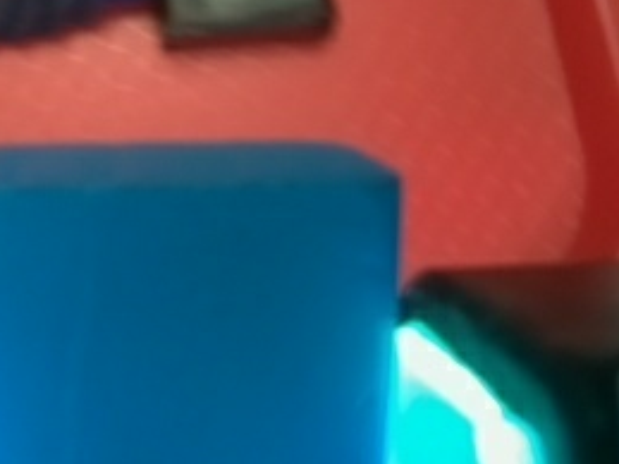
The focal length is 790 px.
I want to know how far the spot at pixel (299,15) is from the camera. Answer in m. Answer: 0.207 m.
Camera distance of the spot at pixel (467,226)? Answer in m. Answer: 0.241 m.
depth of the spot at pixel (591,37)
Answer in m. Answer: 0.230 m.
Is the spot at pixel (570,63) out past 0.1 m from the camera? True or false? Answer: True.
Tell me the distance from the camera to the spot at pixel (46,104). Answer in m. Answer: 0.217 m.
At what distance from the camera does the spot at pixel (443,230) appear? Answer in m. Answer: 0.240 m.
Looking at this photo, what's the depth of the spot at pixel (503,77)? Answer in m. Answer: 0.239 m.
